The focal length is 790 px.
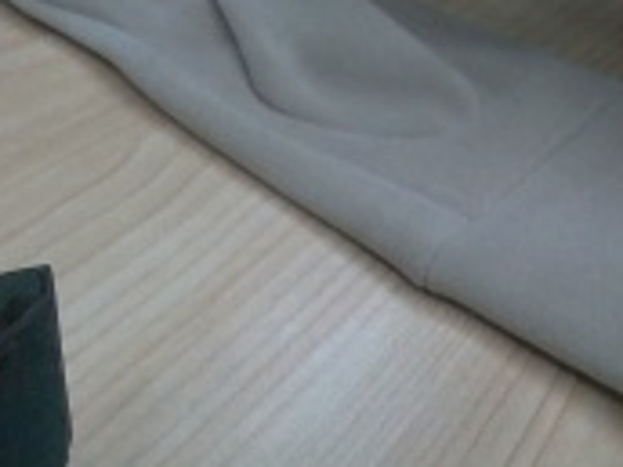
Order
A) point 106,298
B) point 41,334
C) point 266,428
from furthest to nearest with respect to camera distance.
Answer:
point 106,298, point 266,428, point 41,334

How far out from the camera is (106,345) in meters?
0.16

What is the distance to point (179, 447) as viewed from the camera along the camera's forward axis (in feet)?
0.47

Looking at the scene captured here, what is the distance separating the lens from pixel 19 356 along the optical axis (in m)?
0.08

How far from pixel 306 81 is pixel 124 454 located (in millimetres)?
113

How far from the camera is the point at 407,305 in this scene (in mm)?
165

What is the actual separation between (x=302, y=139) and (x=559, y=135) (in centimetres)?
6.7

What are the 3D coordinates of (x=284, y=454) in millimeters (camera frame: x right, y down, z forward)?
(-5, 40, 141)

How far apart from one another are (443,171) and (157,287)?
7.5 cm

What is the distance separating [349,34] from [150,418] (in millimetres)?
125

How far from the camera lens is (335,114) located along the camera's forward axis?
0.21 meters

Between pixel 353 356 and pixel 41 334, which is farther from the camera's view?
pixel 353 356

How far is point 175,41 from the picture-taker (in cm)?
23.4

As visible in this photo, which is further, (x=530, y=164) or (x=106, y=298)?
(x=530, y=164)

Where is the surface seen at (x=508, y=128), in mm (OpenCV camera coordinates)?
(52, -28, 207)

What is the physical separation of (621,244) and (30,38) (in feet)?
0.59

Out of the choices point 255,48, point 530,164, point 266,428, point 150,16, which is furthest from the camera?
point 150,16

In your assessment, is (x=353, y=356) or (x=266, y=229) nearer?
(x=353, y=356)

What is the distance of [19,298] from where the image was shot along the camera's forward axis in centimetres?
7.9

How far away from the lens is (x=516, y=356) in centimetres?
15.5

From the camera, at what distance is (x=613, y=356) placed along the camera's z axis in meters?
0.15

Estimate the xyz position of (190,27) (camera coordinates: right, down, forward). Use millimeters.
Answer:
(-35, -61, 239)

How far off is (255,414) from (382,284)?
0.04m
